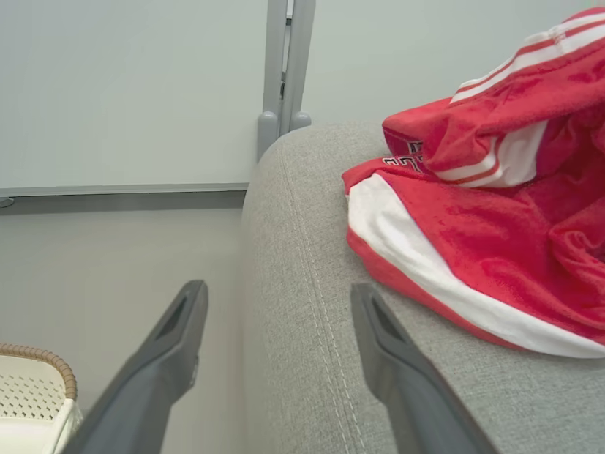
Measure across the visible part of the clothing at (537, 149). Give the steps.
Physical size ~ 15.9 cm
Edge pixels: (524, 348), (546, 32)
Size in pixels = sqrt((546 - 524)**2 + (348 - 32)**2) = 317 px
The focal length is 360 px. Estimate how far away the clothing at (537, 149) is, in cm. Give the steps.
Depth = focal length * physical size / size in pixels = 360 * 15.9 / 317 = 18.1 cm
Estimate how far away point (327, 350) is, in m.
0.217
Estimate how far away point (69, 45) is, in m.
0.579
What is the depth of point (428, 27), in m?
0.634
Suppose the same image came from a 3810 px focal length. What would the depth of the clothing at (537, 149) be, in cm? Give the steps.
Depth = focal length * physical size / size in pixels = 3810 * 15.9 / 317 = 191.1 cm
